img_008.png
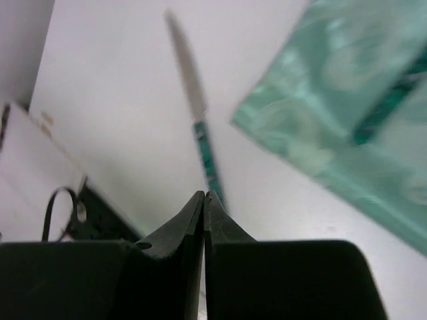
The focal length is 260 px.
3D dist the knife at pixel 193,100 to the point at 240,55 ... 6 centimetres
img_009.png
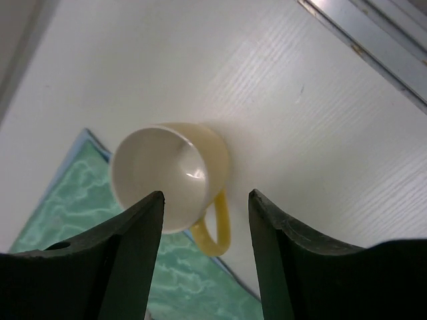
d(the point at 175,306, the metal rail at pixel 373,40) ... 36 centimetres
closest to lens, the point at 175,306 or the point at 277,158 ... the point at 277,158
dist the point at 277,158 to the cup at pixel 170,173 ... 11 centimetres
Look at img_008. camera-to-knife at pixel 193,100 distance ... 26 centimetres
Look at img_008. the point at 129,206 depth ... 33 centimetres
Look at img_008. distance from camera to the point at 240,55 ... 23 centimetres
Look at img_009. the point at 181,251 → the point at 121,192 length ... 14 centimetres
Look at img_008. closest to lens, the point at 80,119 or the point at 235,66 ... the point at 235,66
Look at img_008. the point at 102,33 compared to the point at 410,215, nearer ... the point at 410,215
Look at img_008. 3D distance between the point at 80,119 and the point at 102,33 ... 11 centimetres
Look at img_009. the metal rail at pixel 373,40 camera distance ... 23 centimetres
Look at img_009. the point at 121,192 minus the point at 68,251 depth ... 13 centimetres
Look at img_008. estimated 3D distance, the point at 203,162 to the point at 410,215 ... 18 centimetres
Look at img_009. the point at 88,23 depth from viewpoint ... 29 centimetres
